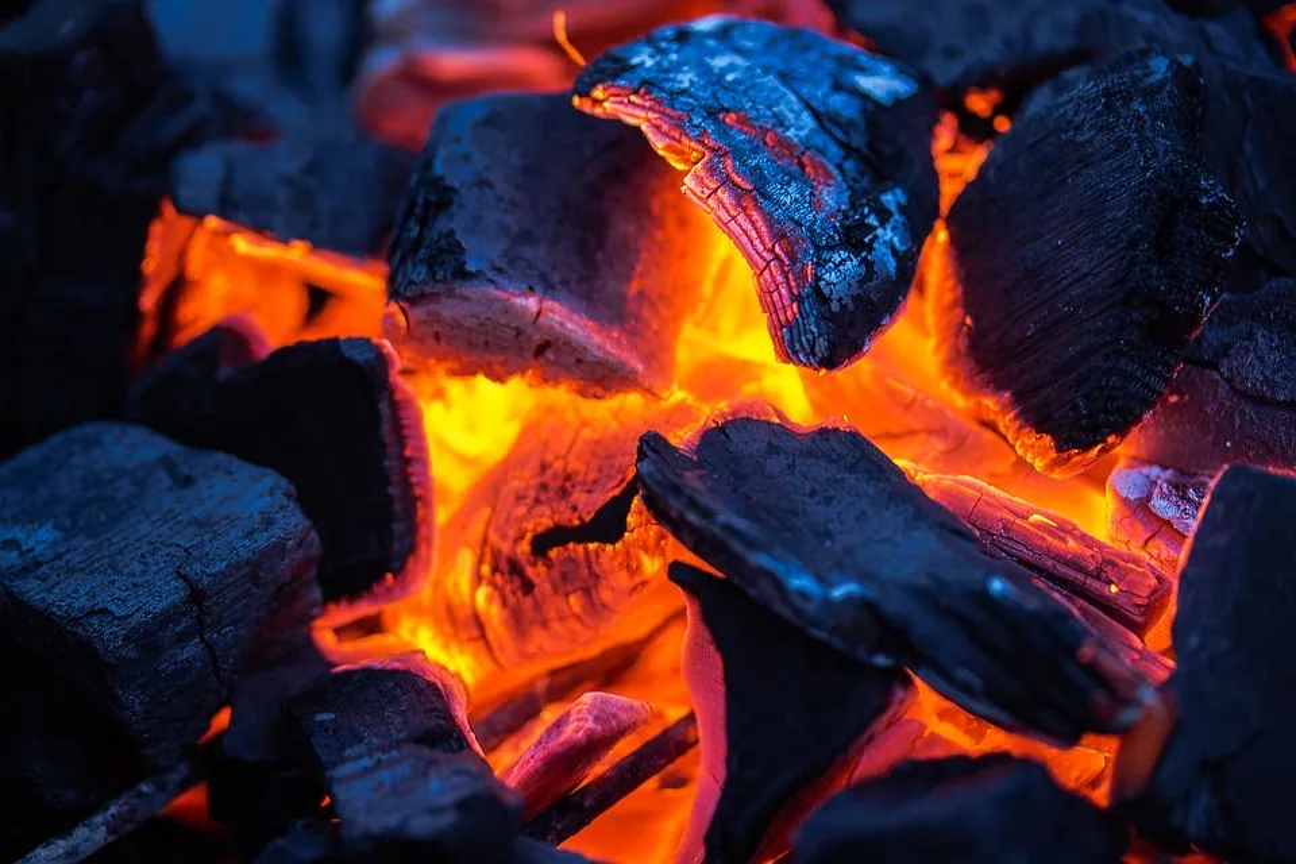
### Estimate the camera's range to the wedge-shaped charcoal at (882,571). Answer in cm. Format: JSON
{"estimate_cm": 20.7}

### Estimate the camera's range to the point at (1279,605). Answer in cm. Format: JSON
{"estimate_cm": 20.5}

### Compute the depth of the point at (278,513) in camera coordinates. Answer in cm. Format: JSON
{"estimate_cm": 24.8}

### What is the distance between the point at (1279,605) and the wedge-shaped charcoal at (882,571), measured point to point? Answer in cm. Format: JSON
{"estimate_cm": 5.9}

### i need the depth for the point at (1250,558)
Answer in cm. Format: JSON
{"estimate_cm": 20.7}

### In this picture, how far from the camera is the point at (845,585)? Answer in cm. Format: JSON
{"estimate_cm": 20.4}

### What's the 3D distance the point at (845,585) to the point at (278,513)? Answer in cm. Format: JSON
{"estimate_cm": 10.6}

